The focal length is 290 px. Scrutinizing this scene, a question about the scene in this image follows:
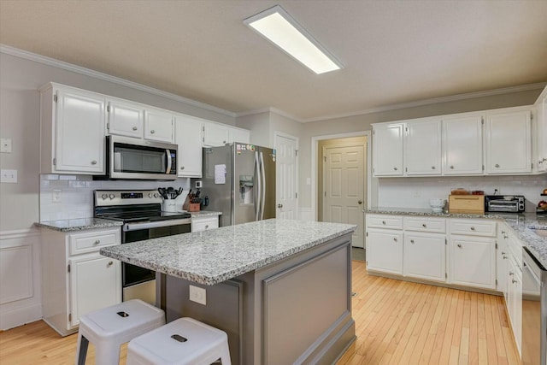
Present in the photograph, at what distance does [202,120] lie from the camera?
3.86 meters

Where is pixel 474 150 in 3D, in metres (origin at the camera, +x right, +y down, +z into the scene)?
(2.45, -0.39, 3.53)

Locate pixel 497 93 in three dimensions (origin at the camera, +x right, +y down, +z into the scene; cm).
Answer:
(289, -114, 372)

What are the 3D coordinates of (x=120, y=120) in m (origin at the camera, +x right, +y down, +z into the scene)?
(-1.58, -0.64, 2.98)

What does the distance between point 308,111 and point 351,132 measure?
81 centimetres

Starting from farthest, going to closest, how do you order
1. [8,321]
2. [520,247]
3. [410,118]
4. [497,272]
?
1. [410,118]
2. [497,272]
3. [8,321]
4. [520,247]

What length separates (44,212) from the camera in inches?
108

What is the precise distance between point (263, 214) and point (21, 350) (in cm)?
271

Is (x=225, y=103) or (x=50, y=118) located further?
(x=225, y=103)

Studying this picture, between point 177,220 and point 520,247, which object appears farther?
point 177,220

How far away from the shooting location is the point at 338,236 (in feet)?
6.88

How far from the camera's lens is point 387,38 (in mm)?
2406

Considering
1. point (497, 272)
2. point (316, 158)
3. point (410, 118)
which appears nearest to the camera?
point (497, 272)

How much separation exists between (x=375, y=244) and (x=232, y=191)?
2046 millimetres

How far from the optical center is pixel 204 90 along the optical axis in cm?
374

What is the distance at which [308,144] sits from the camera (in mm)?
5375

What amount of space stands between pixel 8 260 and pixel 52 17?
2.06 m

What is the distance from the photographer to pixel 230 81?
342cm

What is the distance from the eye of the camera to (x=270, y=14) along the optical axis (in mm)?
2059

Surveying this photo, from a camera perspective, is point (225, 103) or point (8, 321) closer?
point (8, 321)

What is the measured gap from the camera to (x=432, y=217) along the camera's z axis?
3.51 m

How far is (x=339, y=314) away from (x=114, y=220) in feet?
7.12

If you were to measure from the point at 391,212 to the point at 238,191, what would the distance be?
78.4 inches
